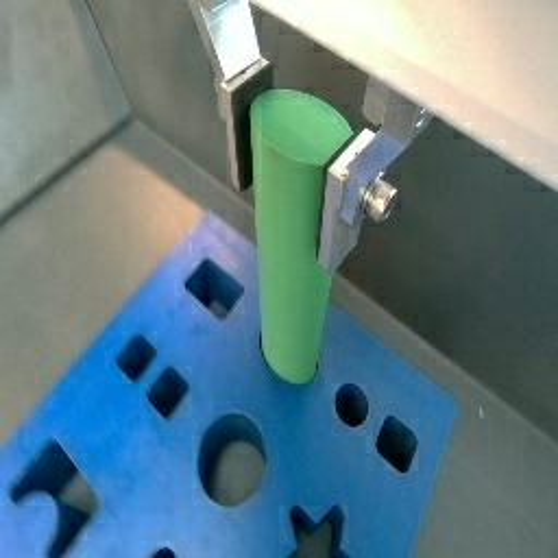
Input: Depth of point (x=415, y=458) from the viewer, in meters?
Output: 0.211m
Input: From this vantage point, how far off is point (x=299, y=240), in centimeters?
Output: 14.2cm
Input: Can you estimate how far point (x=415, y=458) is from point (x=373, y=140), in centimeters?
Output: 16.4cm
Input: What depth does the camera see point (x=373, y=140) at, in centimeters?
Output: 11.3cm
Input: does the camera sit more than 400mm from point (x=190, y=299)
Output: No
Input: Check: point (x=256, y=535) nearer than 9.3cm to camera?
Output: No
